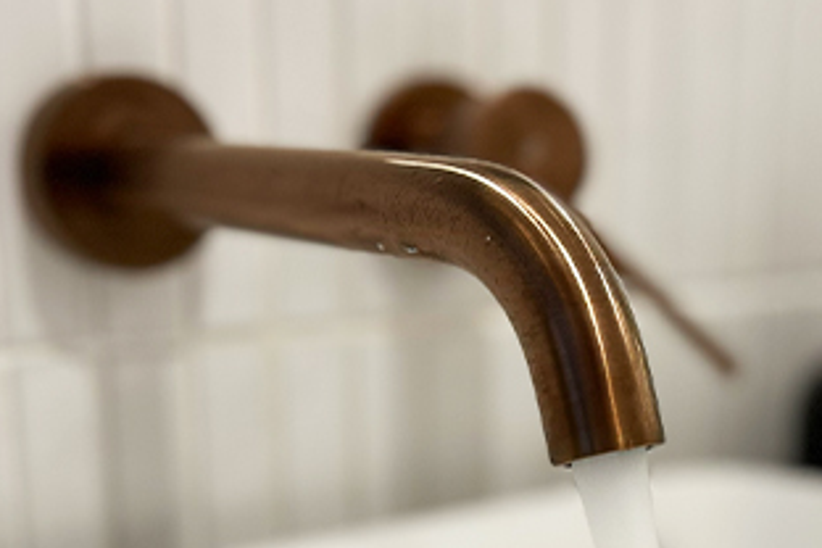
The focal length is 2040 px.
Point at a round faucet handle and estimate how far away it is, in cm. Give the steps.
Position in the image: (528, 154)
Edges: (414, 80), (736, 364)
Apparent size = sqrt((736 - 414)^2 + (364 - 80)^2) = 429 px
Physical size: about 14.1 cm
Distance from the camera = focal length * physical size / apparent size = 2040 * 14.1 / 429 = 67.0 cm
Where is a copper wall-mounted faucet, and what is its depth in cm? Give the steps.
Position in the image: (359, 201)
Edges: (32, 117), (644, 349)
Apparent size = sqrt((644 - 32)^2 + (349 - 117)^2) = 654 px
Physical size: about 17.0 cm
Distance from the camera = focal length * physical size / apparent size = 2040 * 17.0 / 654 = 53.0 cm
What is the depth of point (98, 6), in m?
0.636
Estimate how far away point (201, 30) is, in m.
0.659
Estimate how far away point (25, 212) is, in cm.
63.4
